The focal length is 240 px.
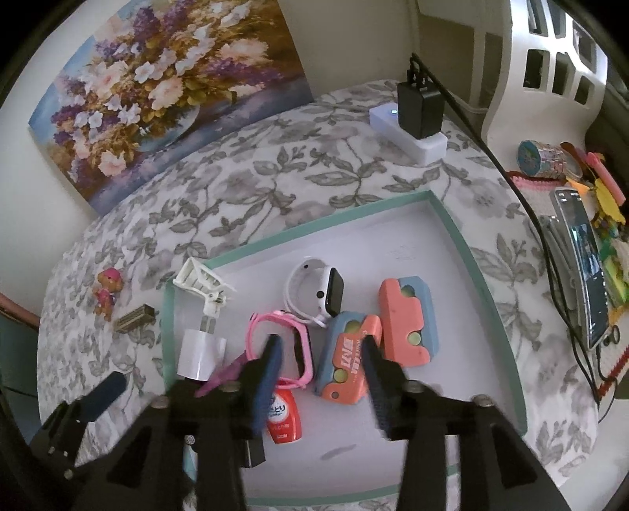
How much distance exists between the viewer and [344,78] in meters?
0.39

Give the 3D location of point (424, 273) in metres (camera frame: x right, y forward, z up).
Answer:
(0.095, 0.203, 0.003)

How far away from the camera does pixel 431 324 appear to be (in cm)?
17.0

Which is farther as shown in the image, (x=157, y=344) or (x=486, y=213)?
(x=157, y=344)

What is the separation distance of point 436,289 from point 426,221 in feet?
0.23

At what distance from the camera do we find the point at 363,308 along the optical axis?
204 millimetres

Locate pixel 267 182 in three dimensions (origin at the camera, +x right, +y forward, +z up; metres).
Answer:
(-0.068, 0.299, 0.126)

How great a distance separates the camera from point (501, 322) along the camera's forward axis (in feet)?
0.48

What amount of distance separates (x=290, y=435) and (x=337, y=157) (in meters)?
0.31

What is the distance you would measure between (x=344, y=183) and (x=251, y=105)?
0.900 ft

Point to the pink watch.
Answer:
(281, 346)

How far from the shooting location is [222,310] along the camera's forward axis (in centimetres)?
23.5

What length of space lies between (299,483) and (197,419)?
162 mm

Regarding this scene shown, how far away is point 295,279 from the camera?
218 millimetres

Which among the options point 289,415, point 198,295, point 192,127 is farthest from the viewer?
point 192,127

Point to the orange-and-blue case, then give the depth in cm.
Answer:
(348, 358), 17.0 cm

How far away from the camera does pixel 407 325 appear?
0.560 feet

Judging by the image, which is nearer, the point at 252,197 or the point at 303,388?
the point at 303,388

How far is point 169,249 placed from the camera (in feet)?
0.98

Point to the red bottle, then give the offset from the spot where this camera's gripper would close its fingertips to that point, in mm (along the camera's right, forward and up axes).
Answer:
(284, 417), offset (-27, 35, -72)

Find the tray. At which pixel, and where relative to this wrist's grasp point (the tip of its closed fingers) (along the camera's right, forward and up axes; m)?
[464, 252], offset (0.124, 0.051, 0.058)
